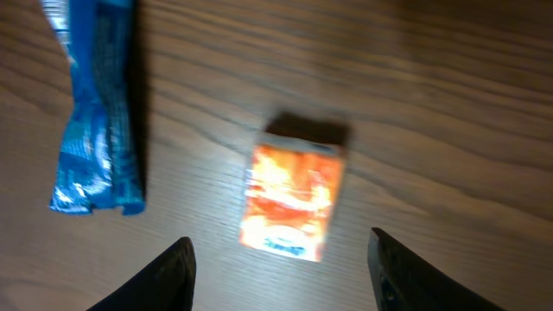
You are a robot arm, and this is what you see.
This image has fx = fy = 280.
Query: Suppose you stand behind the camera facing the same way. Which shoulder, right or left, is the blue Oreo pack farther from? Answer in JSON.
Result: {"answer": "right"}
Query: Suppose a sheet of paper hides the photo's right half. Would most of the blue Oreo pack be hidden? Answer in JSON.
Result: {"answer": "no"}
